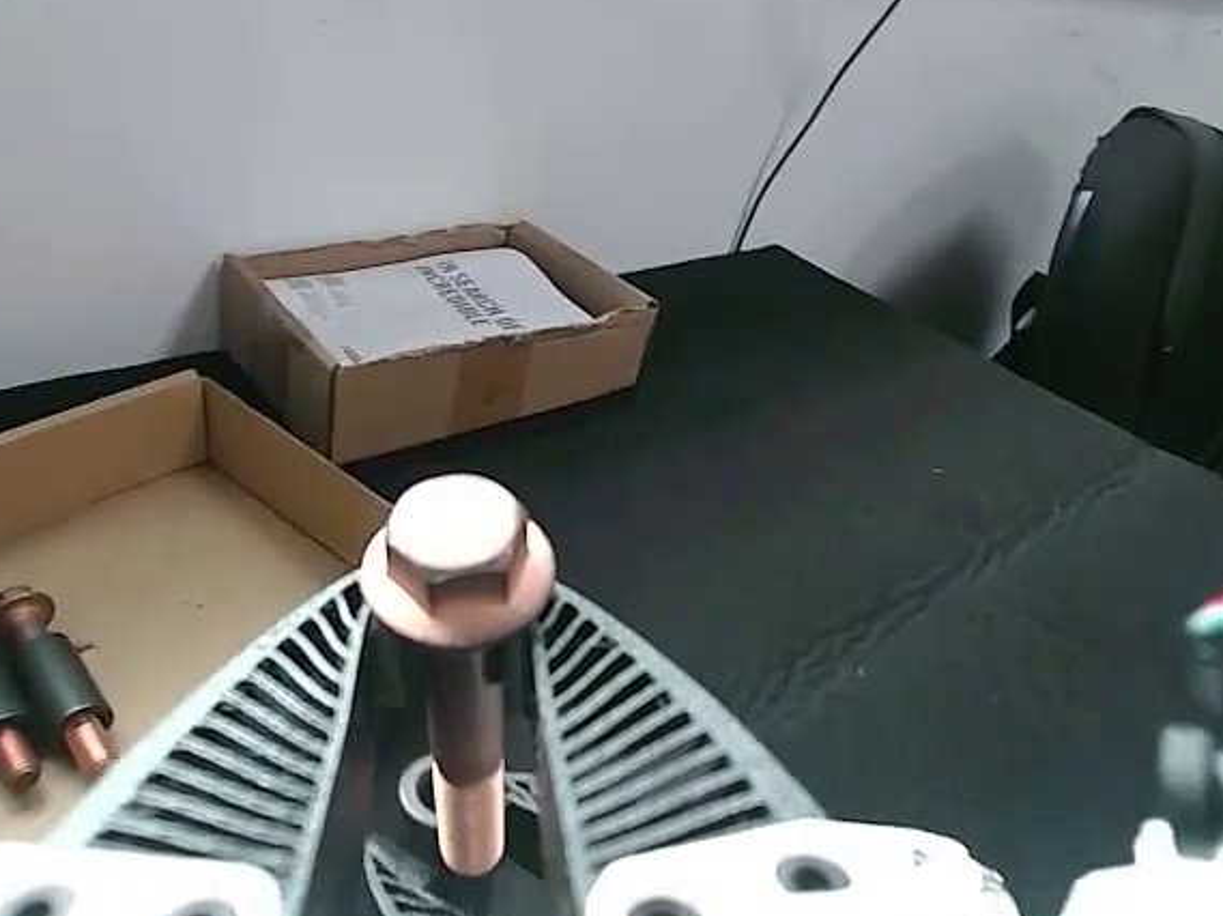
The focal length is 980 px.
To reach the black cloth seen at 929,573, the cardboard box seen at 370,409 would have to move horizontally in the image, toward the right.
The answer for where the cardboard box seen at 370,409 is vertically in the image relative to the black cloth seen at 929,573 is up.
